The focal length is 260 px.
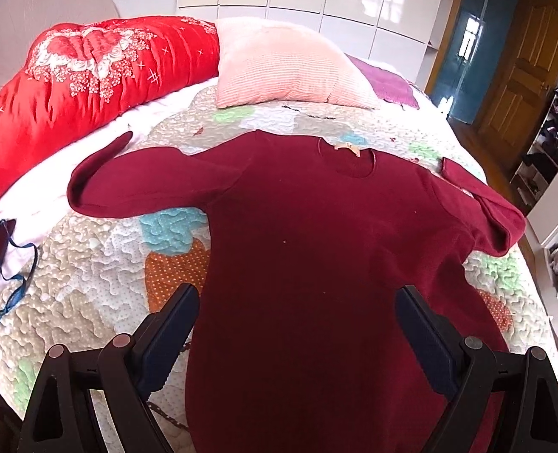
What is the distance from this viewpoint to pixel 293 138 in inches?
16.80

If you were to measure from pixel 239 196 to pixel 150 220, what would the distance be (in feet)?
0.377

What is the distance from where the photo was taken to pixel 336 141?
463mm

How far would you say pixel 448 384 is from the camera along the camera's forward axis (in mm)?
56

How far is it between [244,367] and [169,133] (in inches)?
16.17

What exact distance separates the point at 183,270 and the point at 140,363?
196 mm

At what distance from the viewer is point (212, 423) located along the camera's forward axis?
0.156m

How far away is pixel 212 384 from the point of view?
17.9cm

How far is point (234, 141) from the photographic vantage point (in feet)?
1.303

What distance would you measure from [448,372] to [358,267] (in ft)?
0.688

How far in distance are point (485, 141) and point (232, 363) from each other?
3195 mm

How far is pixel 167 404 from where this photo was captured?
0.537 feet

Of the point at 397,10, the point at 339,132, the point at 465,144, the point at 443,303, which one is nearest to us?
the point at 443,303

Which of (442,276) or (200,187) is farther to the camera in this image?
(200,187)

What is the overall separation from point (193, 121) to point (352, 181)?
0.327m

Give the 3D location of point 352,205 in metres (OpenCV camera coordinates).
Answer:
(0.096, -0.028, 0.334)

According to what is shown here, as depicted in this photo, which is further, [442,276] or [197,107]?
[197,107]

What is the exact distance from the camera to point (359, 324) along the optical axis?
22.2 cm

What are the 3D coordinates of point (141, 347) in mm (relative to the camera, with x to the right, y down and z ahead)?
(-44, 38, 68)

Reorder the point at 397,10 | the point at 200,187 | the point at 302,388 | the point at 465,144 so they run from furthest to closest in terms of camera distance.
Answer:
1. the point at 465,144
2. the point at 397,10
3. the point at 200,187
4. the point at 302,388

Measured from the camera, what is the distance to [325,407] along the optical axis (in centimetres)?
17.2

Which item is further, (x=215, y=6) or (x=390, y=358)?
(x=215, y=6)

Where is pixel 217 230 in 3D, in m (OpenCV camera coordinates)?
(-0.068, 0.005, 0.281)
